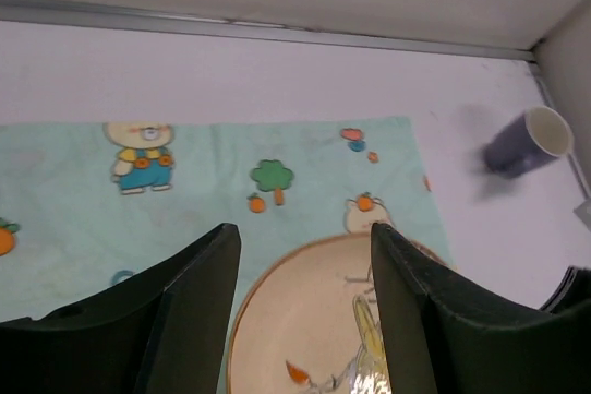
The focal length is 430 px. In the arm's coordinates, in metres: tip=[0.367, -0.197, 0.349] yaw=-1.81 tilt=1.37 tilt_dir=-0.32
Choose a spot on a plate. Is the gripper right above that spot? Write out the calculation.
Plate: at (308, 377)
Going straight down, the gripper lands at: (198, 338)
Gap right in the picture ≈ 0.061 m
Gap up in the picture ≈ -0.041 m
Picture right, in the arm's axes = (cos(yaw), sin(yaw)) = (cos(-1.81), sin(-1.81)) = (-0.237, -0.972)
Picture up, in the arm's axes = (-sin(yaw), cos(yaw)) = (0.972, -0.237)
Move = gap right · picture right + gap up · picture up = 0.061 · (-0.237, -0.972) + (-0.041) · (0.972, -0.237) = (-0.054, -0.050) m
New position = tip + move = (0.367, -0.197) + (-0.054, -0.050) = (0.313, -0.247) m
Distance to move = √((-0.054)² + (-0.050)²) = 0.074 m
Lined up (within 0.02 m)? 0.074 ≥ 0.02, so no
